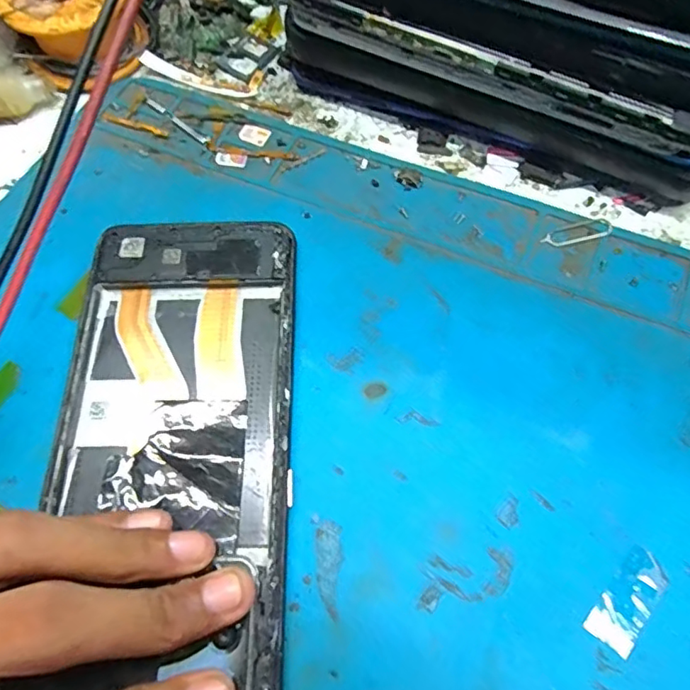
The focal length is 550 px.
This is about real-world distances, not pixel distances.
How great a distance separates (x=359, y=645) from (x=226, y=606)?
3.9 centimetres

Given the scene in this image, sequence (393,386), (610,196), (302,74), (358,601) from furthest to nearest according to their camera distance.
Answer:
1. (302,74)
2. (610,196)
3. (393,386)
4. (358,601)

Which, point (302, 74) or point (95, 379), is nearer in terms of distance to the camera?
point (95, 379)

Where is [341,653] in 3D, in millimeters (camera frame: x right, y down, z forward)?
(-1, 83, 149)

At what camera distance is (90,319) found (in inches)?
7.39

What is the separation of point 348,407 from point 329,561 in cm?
4.6

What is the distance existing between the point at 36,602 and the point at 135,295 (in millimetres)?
107

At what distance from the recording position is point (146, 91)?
0.24 metres

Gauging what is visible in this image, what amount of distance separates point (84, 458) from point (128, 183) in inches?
4.38

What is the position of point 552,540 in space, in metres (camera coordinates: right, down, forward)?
(0.060, 0.056, 0.159)

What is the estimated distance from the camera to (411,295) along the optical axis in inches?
7.63

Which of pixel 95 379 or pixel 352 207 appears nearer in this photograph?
pixel 95 379

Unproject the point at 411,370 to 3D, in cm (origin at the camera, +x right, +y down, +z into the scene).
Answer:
(2.2, 0.8, 18.3)

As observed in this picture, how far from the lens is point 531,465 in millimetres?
167

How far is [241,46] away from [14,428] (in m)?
0.19

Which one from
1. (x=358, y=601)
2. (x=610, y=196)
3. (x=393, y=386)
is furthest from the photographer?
(x=610, y=196)

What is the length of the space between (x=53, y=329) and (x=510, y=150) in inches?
7.32

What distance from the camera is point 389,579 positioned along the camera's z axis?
15.7cm

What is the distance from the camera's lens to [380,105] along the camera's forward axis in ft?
0.74

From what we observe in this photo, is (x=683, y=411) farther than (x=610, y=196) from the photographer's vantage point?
No

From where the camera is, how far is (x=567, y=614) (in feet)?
0.49

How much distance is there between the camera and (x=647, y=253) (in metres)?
0.20

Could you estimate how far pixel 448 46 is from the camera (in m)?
0.19
